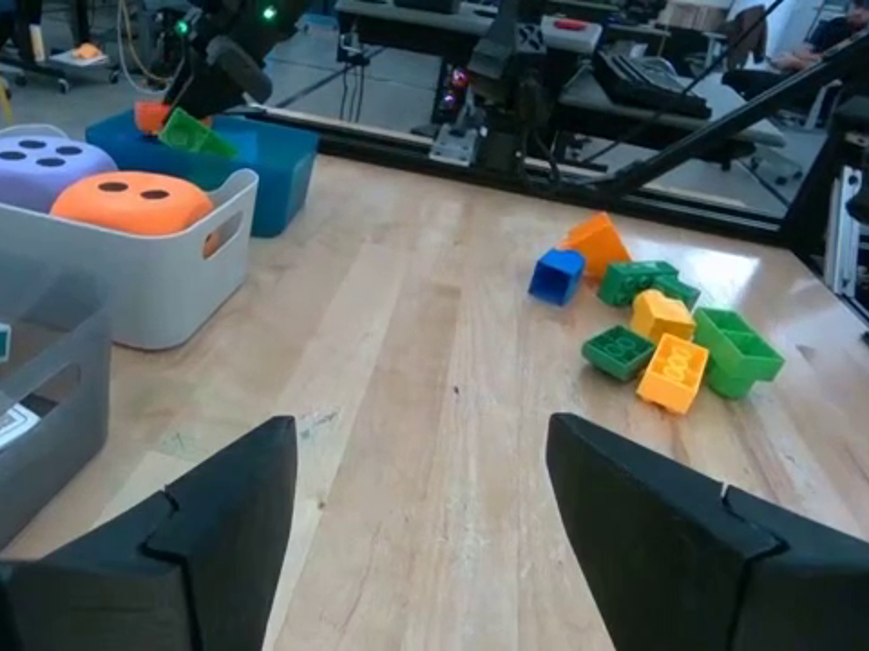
Q: If the photo were a map with north at the top, would the orange brick seen at column 672, row 380 be south of the blue brick seen at column 560, row 270?
A: yes
Q: If you spun the picture half a turn, which of the blue brick seen at column 560, row 270 or the orange brick seen at column 672, row 380 would sit lower in the frame?
A: the blue brick
Q: Going by the picture, should the blue bin seen at column 274, row 147 be shifted left or right to make it less off-centre?
A: right
Q: With pixel columns counted from the left edge, is the centre column minus the blue bin seen at column 274, row 147's column positive or negative?
A: positive
